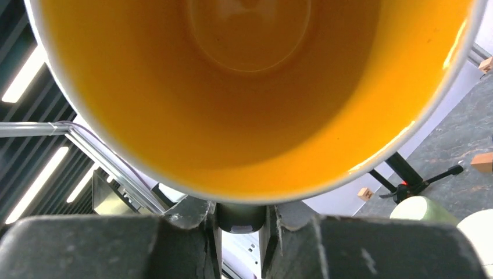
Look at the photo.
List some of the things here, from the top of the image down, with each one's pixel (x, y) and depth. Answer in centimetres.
- wooden block: [483, 163]; 43.8 cm
- black mini tripod: [413, 184]; 56.2 cm
- wooden block: [365, 194]; 74.6 cm

